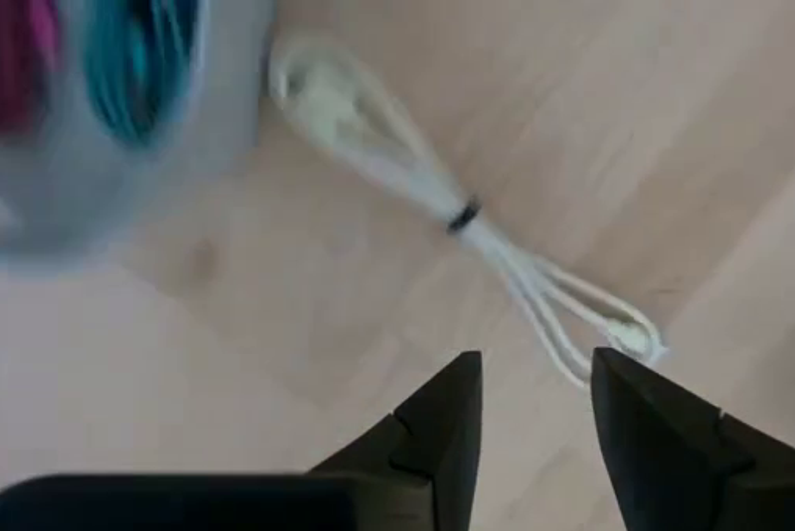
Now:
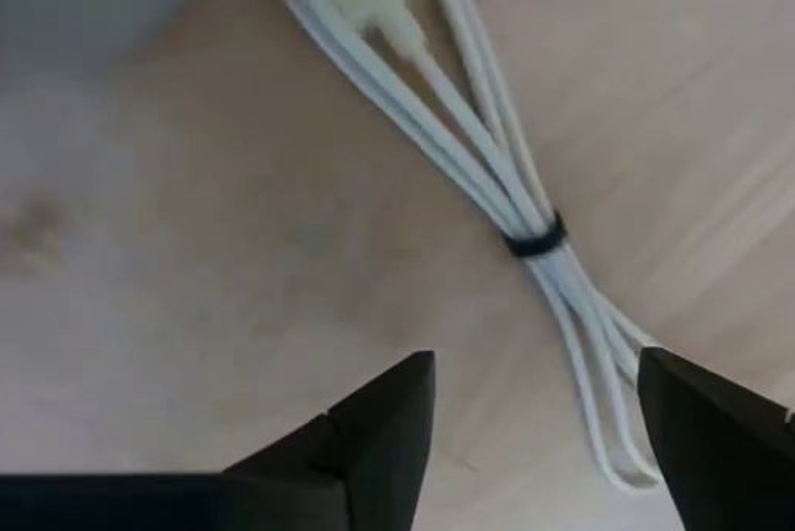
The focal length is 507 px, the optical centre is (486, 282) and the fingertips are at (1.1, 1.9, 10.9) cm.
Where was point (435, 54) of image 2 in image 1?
[375, 126]
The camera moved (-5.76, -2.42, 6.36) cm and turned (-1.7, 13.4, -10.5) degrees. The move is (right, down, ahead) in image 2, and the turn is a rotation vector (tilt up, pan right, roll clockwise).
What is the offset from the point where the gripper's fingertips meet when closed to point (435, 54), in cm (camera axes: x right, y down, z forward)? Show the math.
Match in image 1: (375, 126)
Lens distortion: small
With the camera's turn undone = (375, 126) rotated by (1.7, -13.4, 10.5) degrees = (276, 66)
Parallax in x = 276 - 435 = -159 px
Pixels from centre = 276 - 486 = -210 px
Depth = (focal length * move right - pixels from centre * move ahead) / parallax = (507 * (-5.76) - (-210) * 6.36) / (-159) = (-2920.32 - (-1335.6)) / (-159) = -1584.72 / (-159) = 10.0 cm
Right of the camera = (x - centre x) * depth / focal length = (435 - 486) * 10.0 / 507 = -1.0 cm
Down from the camera = (y - centre y) * depth / focal length = (54 - 282) * 10.0 / 507 = -4.5 cm
Offset = (right, down, depth) - fingertips = (-1.0, -4.5, 10.0) - (1.1, 1.9, 10.9) = (-2.1, -6.4, -0.9) cm
Between the fingers? no
